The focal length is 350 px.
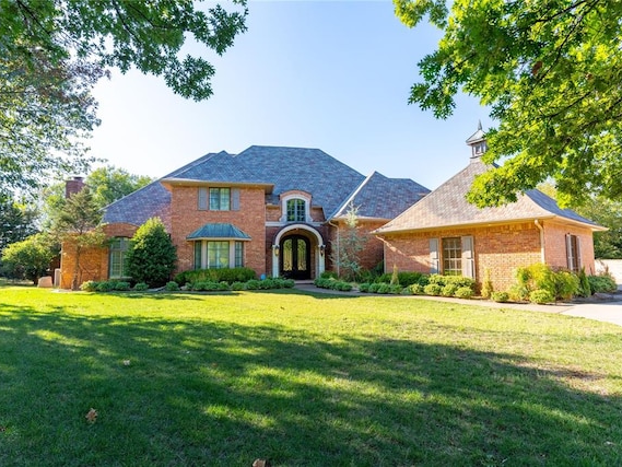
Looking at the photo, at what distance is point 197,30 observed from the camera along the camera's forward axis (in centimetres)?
526

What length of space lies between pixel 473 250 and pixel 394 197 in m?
8.74

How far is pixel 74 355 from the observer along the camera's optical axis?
16.1ft

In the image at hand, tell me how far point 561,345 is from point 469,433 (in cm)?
398

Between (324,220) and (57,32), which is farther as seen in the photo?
(324,220)

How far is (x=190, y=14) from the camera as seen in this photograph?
5193 millimetres

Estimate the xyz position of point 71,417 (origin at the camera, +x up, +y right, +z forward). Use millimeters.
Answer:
(-1604, -2086, 3114)

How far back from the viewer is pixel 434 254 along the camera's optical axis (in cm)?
1496

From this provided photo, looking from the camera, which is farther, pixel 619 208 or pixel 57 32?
pixel 619 208

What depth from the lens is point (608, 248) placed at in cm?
3210

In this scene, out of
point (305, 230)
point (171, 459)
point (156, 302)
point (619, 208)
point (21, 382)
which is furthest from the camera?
point (619, 208)

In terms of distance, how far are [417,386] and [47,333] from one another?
6.37 meters

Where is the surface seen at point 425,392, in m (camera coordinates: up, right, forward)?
(-1.67, 1.21, 3.63)

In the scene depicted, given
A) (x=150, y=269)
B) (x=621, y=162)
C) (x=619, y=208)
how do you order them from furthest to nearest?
(x=619, y=208) → (x=150, y=269) → (x=621, y=162)

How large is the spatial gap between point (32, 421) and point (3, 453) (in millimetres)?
475

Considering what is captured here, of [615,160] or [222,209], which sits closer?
[615,160]

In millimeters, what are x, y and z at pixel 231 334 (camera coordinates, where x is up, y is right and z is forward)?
(-1811, -1429, 6321)

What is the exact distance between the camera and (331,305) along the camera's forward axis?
10429 mm

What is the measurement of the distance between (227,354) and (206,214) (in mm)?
14526

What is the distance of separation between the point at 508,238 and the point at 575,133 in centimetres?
903

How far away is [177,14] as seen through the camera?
5144 millimetres

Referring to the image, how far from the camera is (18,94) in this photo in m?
10.2

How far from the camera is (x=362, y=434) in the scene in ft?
9.14
